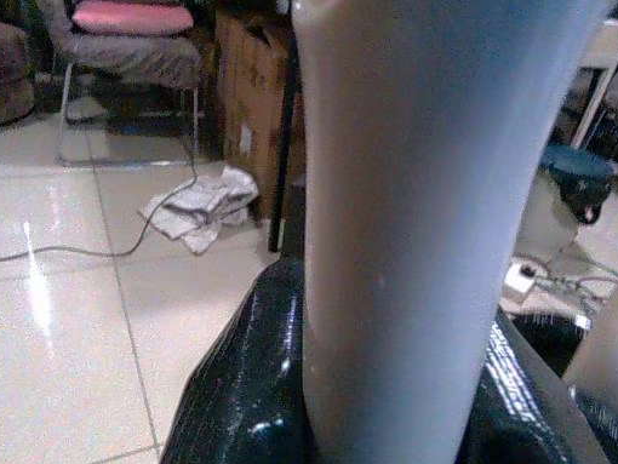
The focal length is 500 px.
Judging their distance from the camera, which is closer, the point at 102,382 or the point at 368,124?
the point at 368,124

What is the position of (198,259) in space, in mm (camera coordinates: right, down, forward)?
(-275, 69, 1235)

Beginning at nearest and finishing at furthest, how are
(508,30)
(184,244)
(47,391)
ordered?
(508,30), (47,391), (184,244)

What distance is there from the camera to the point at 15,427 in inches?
32.04

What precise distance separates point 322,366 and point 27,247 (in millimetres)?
1305

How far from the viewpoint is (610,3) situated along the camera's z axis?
4.9 cm

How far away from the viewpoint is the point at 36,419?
0.83 meters

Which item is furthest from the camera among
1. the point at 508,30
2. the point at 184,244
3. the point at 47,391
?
the point at 184,244

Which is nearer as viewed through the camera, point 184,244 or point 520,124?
point 520,124

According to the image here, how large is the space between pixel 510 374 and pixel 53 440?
0.92m

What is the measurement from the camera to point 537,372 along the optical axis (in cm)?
6.2

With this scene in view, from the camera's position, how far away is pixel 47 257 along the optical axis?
3.802 feet

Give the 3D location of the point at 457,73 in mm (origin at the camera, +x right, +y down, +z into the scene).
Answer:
(14, -15, 45)

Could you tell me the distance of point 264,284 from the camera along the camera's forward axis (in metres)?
0.07

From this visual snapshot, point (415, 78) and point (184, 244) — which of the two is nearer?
point (415, 78)

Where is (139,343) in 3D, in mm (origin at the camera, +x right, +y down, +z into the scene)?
(-336, 222, 988)

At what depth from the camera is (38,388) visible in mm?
876

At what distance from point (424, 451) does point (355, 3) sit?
0.05 m

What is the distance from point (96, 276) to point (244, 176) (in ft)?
1.60

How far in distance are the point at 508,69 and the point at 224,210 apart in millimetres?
1326

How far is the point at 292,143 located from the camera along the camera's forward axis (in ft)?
4.14

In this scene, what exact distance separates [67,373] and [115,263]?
32.3 cm

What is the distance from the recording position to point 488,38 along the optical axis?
0.04m
